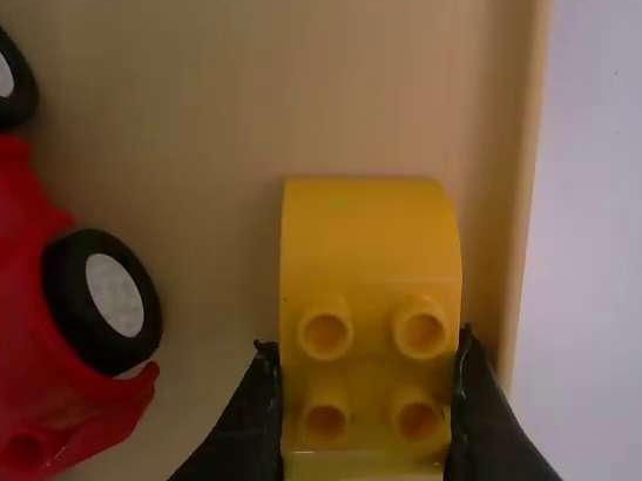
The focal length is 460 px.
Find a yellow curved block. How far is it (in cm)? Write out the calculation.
Location: (371, 286)
Edge pixels: (281, 329), (458, 329)
Size in pixels = 458 - 281 = 177 px
Actual size: about 3.0 cm
Distance = focal length * actual size / size in pixels = 460 * 3.0 / 177 = 7.8 cm
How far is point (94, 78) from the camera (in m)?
0.094
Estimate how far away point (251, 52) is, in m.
0.094
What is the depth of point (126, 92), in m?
0.095
